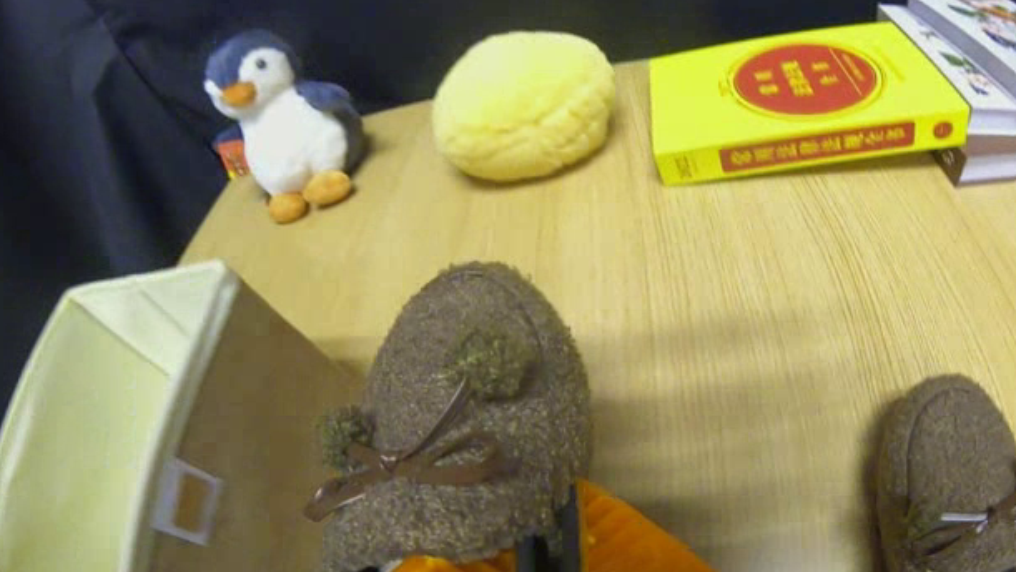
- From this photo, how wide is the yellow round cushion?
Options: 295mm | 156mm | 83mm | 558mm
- 156mm
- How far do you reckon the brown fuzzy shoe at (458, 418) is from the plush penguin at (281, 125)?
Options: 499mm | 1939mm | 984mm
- 499mm
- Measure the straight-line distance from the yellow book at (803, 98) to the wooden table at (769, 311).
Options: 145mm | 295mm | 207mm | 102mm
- 207mm
